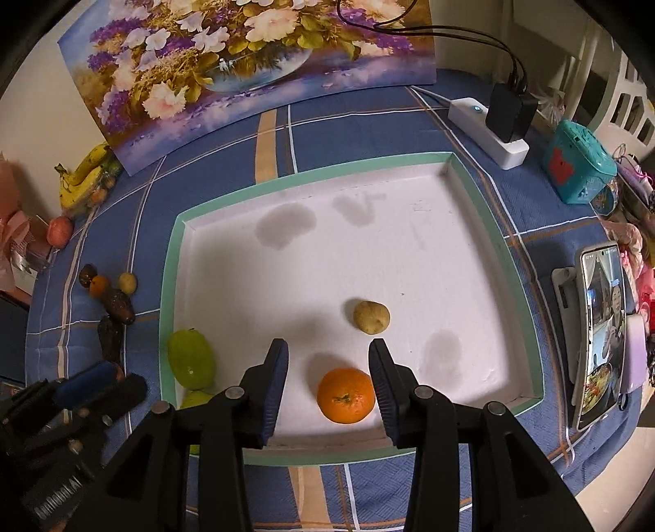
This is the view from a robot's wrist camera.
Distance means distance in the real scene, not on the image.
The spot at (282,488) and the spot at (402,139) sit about 36.5 centimetres from each other.
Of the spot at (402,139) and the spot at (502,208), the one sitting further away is the spot at (402,139).
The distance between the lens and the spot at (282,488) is 14.6 centimetres.
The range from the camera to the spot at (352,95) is 30.6 centimetres.
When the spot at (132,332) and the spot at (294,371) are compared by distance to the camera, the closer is the spot at (294,371).
